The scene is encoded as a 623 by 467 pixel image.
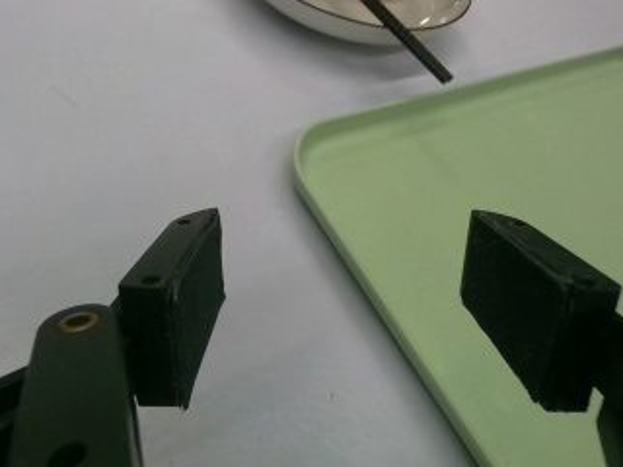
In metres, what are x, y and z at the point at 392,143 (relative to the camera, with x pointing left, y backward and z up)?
(-0.046, -0.240, 0.051)

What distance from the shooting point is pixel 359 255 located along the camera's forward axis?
0.193m

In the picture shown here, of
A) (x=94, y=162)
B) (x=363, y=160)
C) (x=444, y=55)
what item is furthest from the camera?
(x=444, y=55)

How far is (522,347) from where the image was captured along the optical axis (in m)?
0.084

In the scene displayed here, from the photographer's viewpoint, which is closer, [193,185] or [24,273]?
[24,273]

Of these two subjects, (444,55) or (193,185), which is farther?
(444,55)

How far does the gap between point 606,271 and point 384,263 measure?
131 millimetres

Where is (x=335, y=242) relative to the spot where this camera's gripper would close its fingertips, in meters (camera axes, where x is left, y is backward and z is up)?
(-0.004, -0.078, -0.002)

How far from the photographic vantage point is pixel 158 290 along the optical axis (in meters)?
0.070

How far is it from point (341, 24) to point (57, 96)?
0.163 m

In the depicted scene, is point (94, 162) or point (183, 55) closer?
point (94, 162)

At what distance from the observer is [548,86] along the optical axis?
0.320m

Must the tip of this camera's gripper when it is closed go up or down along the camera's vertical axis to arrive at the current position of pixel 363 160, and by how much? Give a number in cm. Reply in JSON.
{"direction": "up", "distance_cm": 4.1}

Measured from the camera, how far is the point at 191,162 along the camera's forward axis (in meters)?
0.202

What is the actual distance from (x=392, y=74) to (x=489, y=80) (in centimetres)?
6.6

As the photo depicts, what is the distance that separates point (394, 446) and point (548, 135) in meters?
0.233

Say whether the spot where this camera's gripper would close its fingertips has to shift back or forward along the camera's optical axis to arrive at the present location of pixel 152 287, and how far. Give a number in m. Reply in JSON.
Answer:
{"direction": "back", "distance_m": 0.041}

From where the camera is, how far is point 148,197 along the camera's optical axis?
0.186 m

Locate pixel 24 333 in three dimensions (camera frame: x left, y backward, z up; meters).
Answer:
(0.100, -0.144, -0.035)

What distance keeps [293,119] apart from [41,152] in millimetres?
124

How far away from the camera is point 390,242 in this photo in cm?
20.1

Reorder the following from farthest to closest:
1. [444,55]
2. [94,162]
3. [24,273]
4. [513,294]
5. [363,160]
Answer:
[444,55] > [363,160] > [94,162] > [24,273] > [513,294]

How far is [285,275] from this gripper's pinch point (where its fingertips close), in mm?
74

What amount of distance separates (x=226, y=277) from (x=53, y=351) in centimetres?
11.1

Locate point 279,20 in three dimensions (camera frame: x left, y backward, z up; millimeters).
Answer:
(22, -284, 144)

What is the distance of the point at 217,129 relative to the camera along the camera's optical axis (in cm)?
21.7

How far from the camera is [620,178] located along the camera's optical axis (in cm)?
28.0
